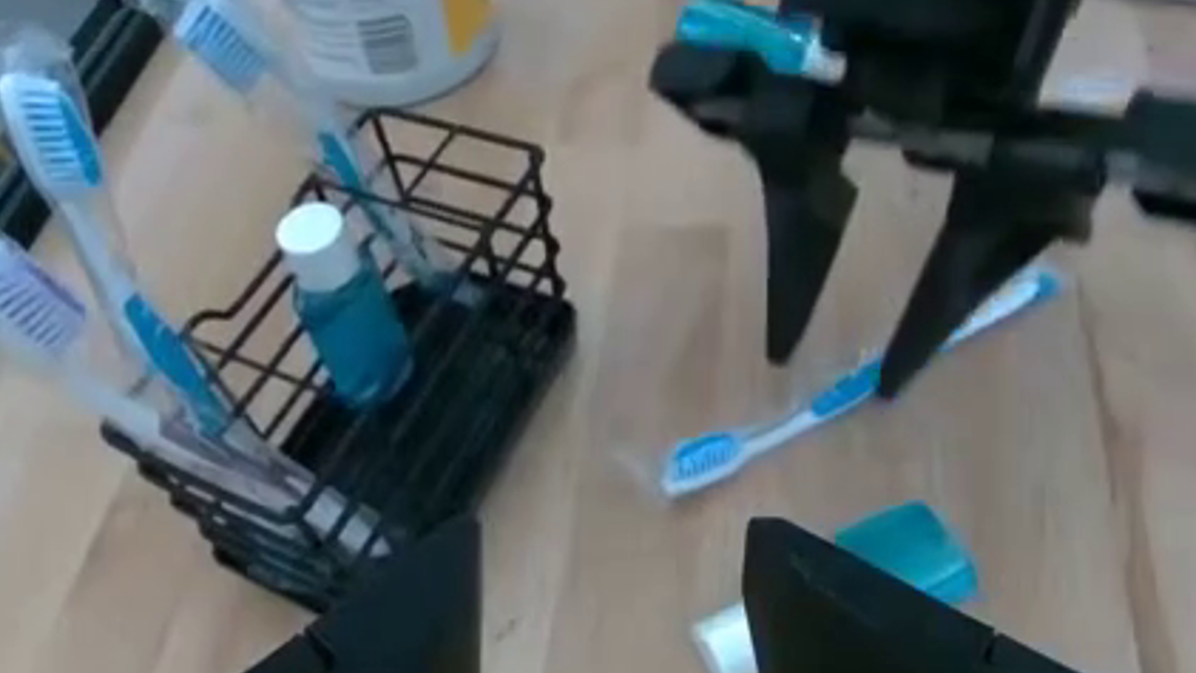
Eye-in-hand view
1. How wide does the small teal bottle seen at x=350, y=322 measure in centimetres? No need to be exact.
3cm
2. Estimate the distance between the camera and the white cap seen at x=311, y=228. Measure in centimetres. No need to be exact.
30cm
3. For this image, determine the depth of the small teal bottle seen at x=350, y=322. Measure in centimetres. No need to be exact.
32cm
4. Estimate the distance that separates the small teal bottle seen at x=350, y=322 and the white cap seen at x=311, y=228. Measure in centimetres. No need to be exact.
4cm
